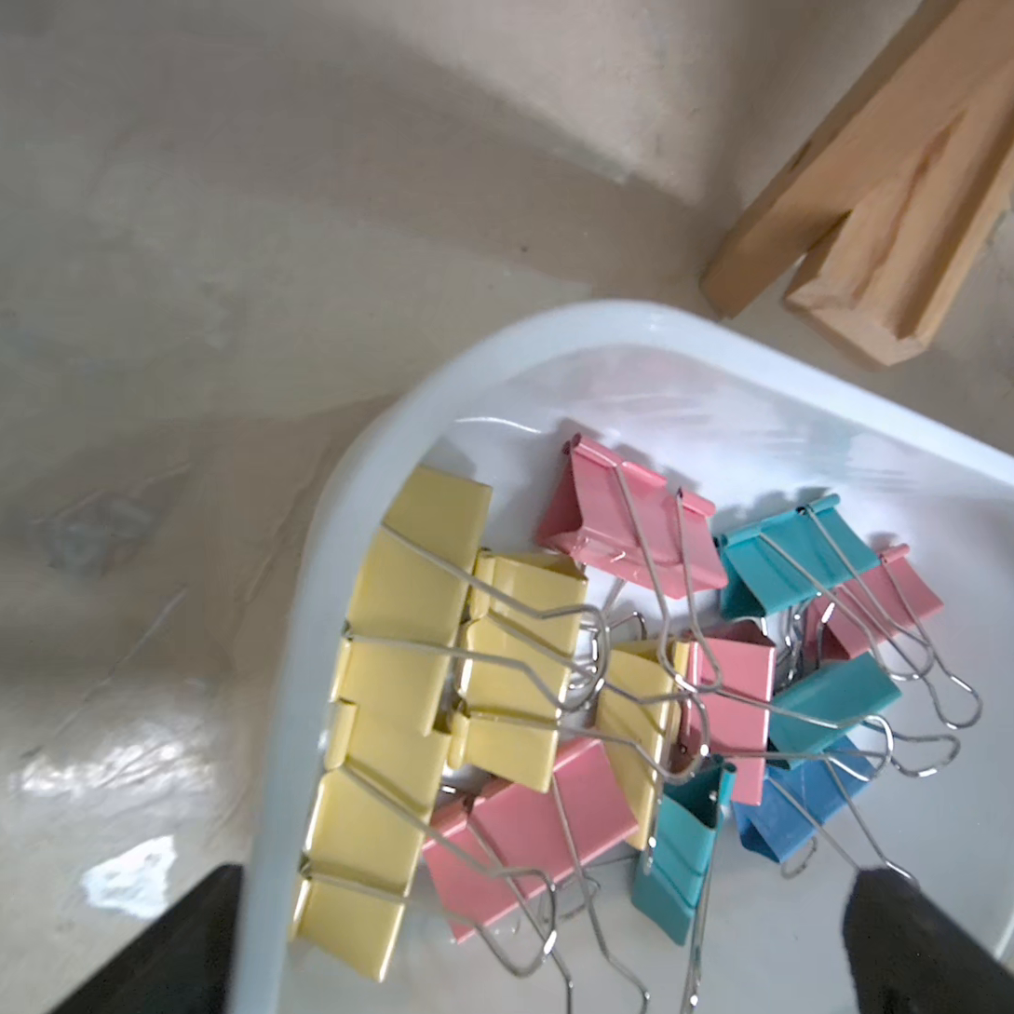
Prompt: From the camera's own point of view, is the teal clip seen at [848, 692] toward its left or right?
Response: right

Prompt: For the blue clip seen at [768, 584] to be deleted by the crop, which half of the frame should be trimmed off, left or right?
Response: right

